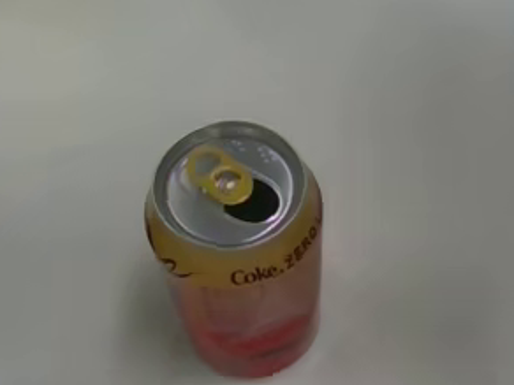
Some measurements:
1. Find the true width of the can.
Around 63 millimetres
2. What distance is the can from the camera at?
Around 241 millimetres
